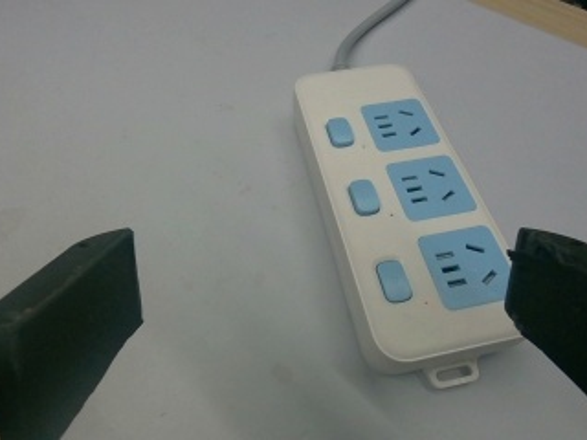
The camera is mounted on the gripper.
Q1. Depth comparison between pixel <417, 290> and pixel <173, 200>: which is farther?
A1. Pixel <173, 200>

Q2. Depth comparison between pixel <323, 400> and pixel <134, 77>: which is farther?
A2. Pixel <134, 77>

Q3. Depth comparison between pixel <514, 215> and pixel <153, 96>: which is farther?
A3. Pixel <153, 96>

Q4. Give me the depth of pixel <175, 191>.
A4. 22.4 centimetres

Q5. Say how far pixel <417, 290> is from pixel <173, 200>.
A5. 13.7 centimetres

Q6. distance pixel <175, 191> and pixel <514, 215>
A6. 18.8 centimetres

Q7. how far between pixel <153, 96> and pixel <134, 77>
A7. 2.5 centimetres

